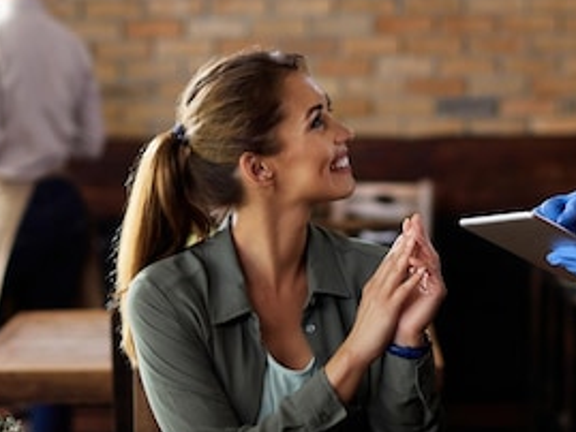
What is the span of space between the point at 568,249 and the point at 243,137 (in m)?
0.50

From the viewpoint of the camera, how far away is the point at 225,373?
7.27ft

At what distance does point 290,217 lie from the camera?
2357mm

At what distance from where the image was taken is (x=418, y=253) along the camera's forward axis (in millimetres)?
2108

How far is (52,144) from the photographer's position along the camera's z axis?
4.78m

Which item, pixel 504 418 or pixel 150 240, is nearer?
pixel 150 240

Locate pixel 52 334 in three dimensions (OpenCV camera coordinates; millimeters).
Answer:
(-540, 272, 3853)

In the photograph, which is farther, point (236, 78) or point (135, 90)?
point (135, 90)

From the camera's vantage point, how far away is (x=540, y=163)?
6.02m

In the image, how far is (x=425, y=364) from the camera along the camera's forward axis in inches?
84.0

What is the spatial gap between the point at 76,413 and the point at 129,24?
1435 millimetres

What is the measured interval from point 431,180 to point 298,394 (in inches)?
158

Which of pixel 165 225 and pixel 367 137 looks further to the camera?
pixel 367 137

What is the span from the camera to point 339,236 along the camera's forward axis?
2.39 metres

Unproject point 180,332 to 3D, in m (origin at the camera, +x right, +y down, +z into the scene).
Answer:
(-0.14, 0.15, 2.20)

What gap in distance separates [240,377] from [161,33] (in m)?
4.05

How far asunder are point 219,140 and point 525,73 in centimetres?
383

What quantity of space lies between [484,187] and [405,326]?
4.00 metres

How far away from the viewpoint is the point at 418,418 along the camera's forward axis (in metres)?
2.16

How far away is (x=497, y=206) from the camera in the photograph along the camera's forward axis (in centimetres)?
604

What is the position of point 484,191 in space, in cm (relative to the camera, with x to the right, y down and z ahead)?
(72, -9, 605)
